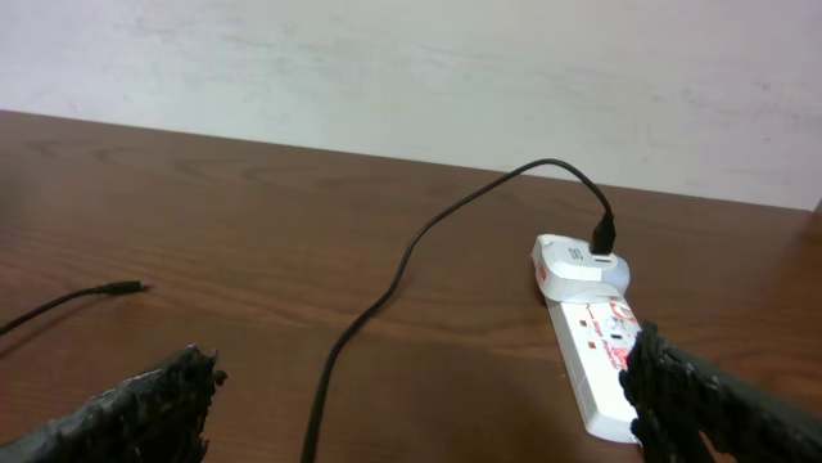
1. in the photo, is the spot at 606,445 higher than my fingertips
No.
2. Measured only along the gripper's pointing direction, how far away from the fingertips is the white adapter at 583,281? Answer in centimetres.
I'd say 20.8 centimetres.
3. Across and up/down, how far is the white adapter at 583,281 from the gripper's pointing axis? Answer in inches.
It's 5.4 inches to the right and 3.9 inches down in the gripper's frame.
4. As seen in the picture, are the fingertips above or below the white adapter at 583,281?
In the picture, the fingertips are below the white adapter at 583,281.
